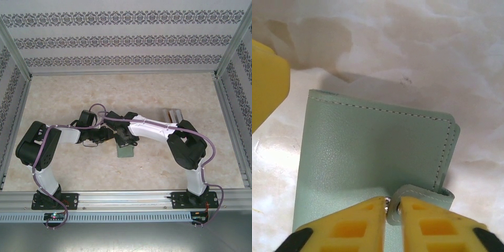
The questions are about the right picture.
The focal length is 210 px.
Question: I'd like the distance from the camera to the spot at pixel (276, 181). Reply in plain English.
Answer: The spot at pixel (276, 181) has a depth from the camera of 12 cm.

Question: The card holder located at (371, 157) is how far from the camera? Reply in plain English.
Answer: The image puts the card holder located at (371, 157) at a depth of 10 cm.

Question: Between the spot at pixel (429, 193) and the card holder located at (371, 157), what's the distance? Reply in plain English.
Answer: The Euclidean distance from the spot at pixel (429, 193) to the card holder located at (371, 157) measures 4 cm.

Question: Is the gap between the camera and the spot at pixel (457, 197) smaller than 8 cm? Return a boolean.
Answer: false

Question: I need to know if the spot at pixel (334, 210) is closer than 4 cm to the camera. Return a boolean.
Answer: false

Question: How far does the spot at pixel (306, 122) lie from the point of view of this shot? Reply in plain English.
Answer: The spot at pixel (306, 122) sits 10 cm from the camera.

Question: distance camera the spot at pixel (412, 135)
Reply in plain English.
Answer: The depth of the spot at pixel (412, 135) is 10 cm.

